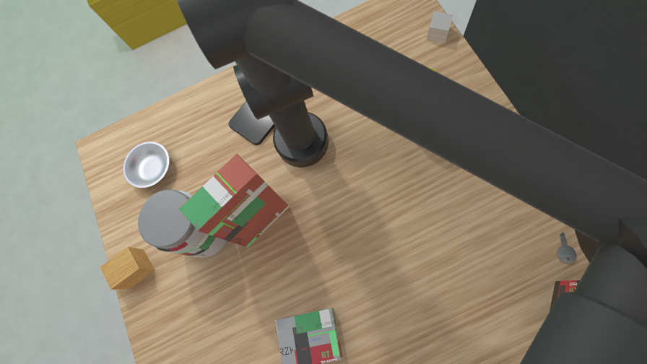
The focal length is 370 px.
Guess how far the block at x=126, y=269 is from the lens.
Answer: 56.6 cm
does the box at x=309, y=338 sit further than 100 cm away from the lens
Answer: no
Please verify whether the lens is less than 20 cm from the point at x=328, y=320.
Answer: no
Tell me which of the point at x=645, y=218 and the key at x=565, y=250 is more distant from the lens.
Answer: the key at x=565, y=250
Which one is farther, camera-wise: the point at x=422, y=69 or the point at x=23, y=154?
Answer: the point at x=23, y=154
